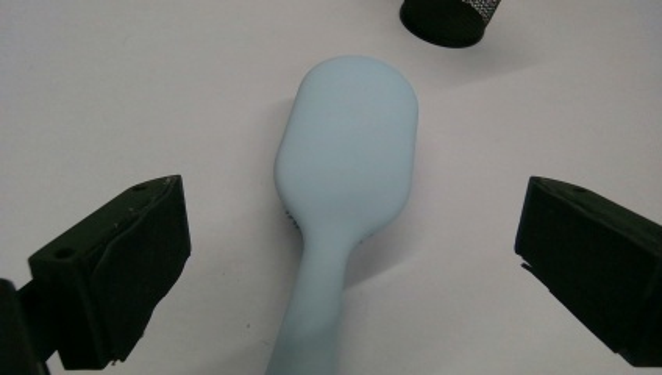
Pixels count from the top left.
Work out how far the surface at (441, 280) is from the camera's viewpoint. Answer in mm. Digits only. 182
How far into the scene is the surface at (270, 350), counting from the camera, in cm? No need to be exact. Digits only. 15
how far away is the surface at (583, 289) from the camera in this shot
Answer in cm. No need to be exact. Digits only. 7
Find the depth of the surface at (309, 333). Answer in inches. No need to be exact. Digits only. 5
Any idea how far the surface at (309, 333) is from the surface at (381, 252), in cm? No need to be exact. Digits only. 7
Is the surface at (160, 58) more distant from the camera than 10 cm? yes
